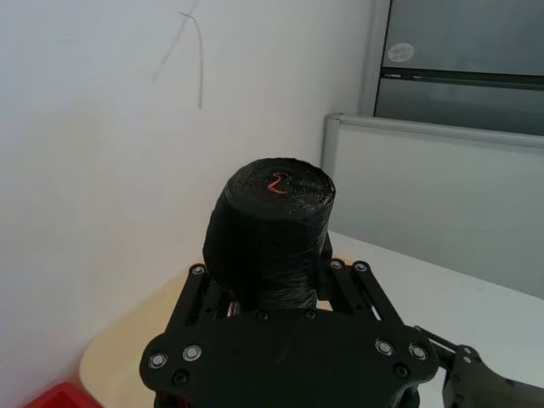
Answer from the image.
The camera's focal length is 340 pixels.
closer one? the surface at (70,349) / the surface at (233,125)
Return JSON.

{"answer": "surface at (70,349)"}

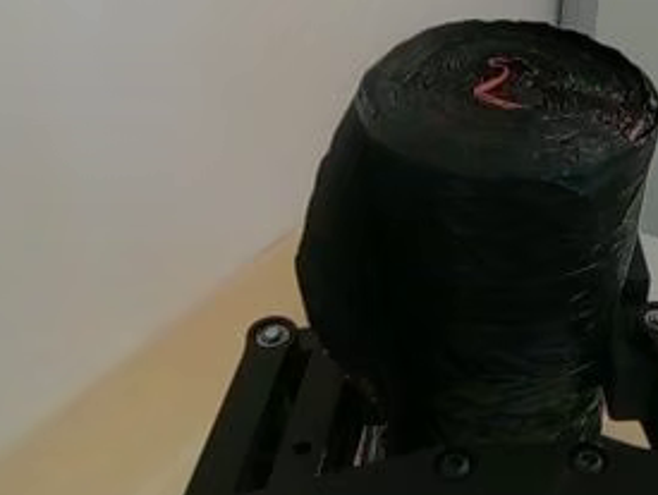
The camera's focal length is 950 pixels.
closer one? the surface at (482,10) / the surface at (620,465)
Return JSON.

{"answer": "surface at (620,465)"}

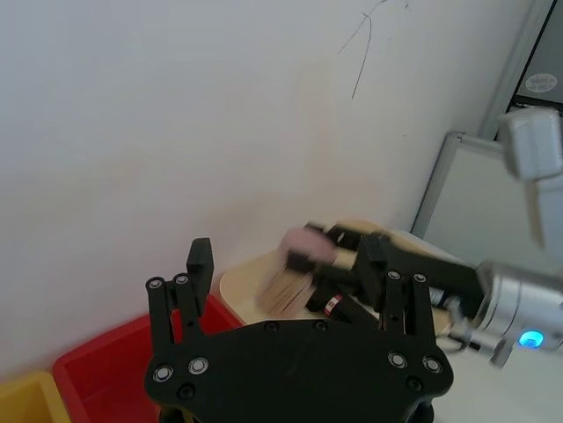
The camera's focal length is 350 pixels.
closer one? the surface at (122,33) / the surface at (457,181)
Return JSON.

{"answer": "surface at (122,33)"}

